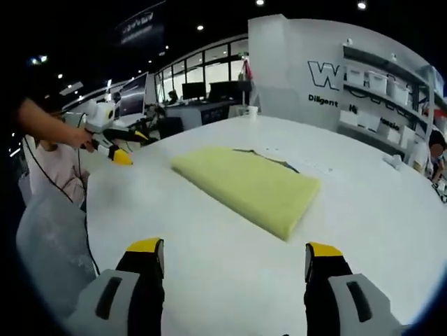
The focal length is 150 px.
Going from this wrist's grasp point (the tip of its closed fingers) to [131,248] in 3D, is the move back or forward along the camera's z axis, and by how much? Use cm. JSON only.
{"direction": "back", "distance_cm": 5.2}

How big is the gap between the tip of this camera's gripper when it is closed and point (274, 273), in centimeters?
9.9

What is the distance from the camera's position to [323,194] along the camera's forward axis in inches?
11.58

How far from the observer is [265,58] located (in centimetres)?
196.7

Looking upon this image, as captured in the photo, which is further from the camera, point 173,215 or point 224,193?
point 224,193

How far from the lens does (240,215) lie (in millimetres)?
260

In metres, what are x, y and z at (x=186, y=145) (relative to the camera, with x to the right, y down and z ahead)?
(-0.178, -0.116, 0.561)

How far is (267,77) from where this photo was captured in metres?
2.142

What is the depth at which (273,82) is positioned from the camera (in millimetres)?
2145

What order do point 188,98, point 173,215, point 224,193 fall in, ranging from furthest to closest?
point 188,98 > point 224,193 > point 173,215

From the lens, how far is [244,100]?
249.4cm

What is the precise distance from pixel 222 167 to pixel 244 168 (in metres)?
0.058

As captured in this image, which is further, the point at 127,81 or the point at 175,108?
the point at 127,81

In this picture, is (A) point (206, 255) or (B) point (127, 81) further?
(B) point (127, 81)

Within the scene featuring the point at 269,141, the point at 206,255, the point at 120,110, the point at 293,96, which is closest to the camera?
the point at 206,255

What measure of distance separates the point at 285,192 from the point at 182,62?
18.877ft

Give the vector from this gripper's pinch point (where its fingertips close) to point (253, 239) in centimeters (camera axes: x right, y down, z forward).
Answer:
(2.4, 4.5, 8.9)

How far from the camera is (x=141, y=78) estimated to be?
54.9 cm

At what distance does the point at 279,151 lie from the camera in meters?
0.491

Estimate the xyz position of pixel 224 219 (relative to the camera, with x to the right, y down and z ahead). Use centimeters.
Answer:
(-1.4, 7.8, 25.4)

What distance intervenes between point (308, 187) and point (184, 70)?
221.27 inches

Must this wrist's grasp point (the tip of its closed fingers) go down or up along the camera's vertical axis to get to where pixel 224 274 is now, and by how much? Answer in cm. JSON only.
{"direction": "down", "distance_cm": 7.9}

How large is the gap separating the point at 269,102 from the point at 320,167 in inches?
36.58

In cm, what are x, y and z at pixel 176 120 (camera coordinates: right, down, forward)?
(-100.2, -99.8, 241.6)

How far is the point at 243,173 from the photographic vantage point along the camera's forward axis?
372mm

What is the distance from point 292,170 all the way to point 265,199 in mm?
146

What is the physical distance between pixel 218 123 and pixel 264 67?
83.01 inches
